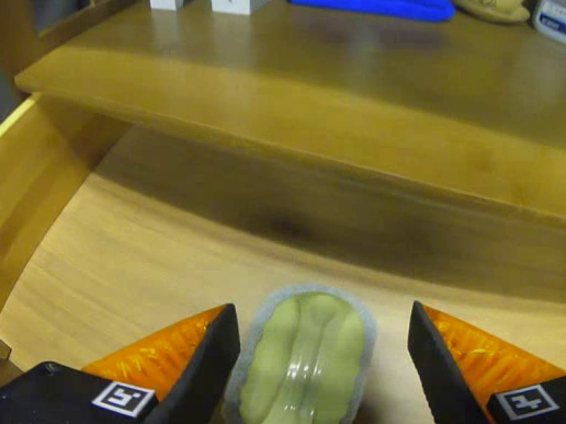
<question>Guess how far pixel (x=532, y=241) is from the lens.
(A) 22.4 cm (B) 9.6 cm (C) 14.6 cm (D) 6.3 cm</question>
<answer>A</answer>
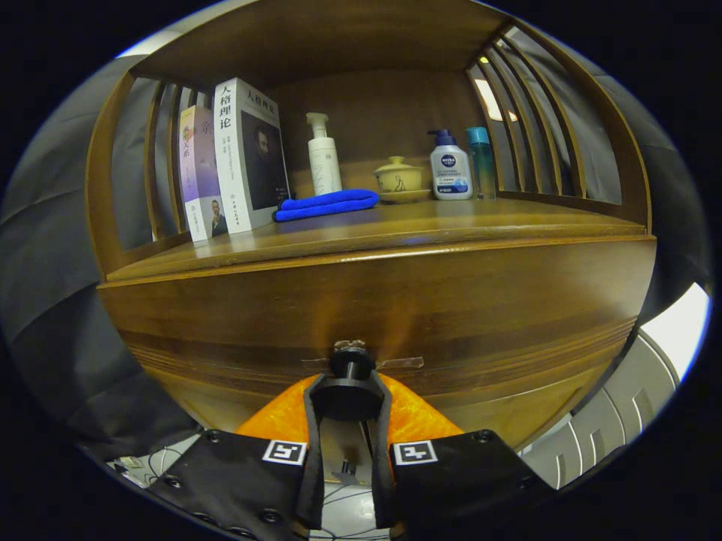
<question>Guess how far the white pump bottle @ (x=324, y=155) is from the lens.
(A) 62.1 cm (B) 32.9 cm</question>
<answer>B</answer>
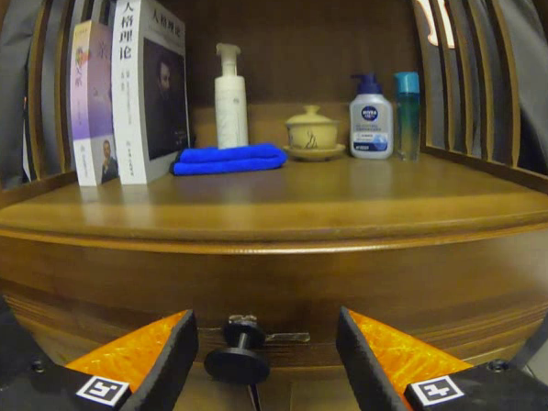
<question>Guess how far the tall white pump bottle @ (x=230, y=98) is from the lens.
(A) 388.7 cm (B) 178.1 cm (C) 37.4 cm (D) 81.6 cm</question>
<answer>C</answer>
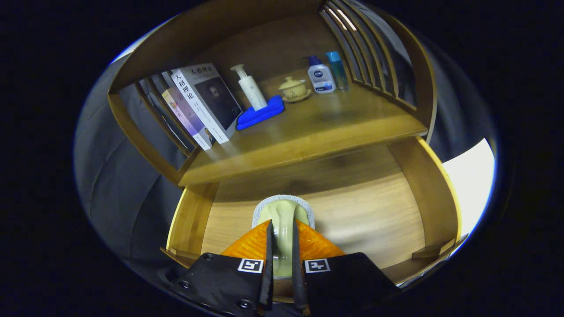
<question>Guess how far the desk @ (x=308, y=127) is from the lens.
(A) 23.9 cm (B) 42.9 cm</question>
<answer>A</answer>
